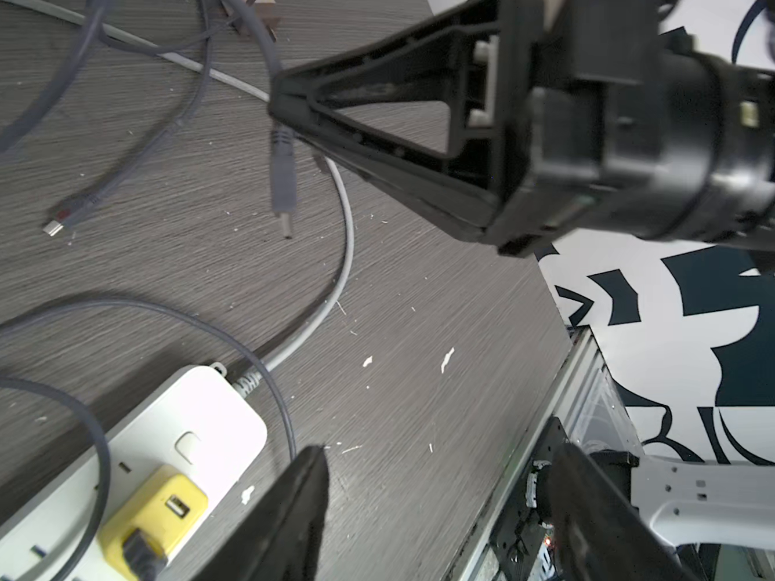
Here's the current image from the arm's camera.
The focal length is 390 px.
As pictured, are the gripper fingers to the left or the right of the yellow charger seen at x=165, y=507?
Right
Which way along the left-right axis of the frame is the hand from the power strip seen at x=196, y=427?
Right
